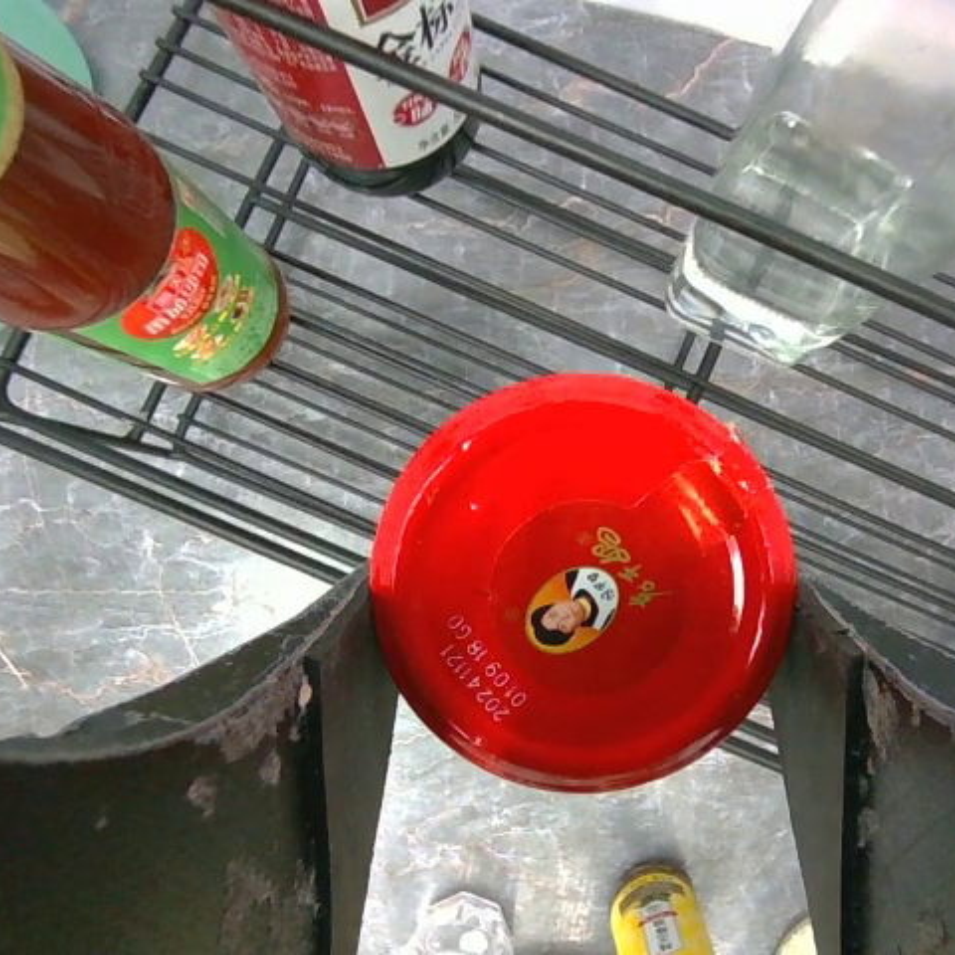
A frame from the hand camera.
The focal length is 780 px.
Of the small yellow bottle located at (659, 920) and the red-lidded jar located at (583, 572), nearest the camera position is the red-lidded jar.
